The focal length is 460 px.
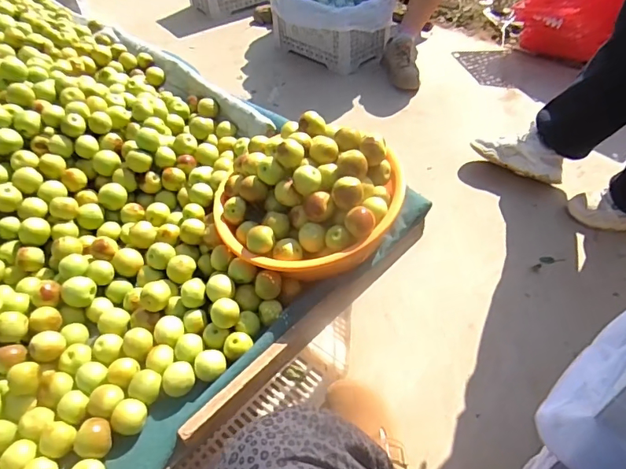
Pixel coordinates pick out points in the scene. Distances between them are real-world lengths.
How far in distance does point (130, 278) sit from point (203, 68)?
1511mm

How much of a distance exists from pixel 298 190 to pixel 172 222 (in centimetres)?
24.1

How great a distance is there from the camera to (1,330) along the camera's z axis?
1.817ft

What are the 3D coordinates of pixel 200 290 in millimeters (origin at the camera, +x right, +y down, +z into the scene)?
(-147, 74, 604)

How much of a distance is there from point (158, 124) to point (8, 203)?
0.259 metres

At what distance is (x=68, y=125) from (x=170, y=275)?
0.309 meters

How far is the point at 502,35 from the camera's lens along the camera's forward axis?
6.872ft

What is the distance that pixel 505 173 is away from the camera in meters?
1.398

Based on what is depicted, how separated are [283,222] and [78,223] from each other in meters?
0.327

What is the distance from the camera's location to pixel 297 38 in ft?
6.449

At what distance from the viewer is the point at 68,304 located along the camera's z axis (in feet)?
2.011

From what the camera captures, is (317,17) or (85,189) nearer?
(85,189)

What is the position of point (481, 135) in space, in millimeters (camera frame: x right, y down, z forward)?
(553, -324, 1511)

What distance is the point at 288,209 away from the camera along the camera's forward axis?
2.083 ft

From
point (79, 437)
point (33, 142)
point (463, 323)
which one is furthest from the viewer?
point (463, 323)

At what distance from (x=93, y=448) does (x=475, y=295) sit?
0.875 meters

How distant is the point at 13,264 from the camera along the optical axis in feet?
2.131

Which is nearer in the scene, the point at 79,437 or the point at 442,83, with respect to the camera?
the point at 79,437

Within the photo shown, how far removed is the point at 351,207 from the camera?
1.895 feet

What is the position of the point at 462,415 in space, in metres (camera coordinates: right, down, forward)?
(0.290, 0.351, 0.891)

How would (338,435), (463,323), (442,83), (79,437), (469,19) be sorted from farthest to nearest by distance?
(469,19)
(442,83)
(463,323)
(79,437)
(338,435)

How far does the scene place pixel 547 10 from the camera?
178.0 cm

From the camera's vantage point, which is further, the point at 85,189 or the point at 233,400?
the point at 85,189
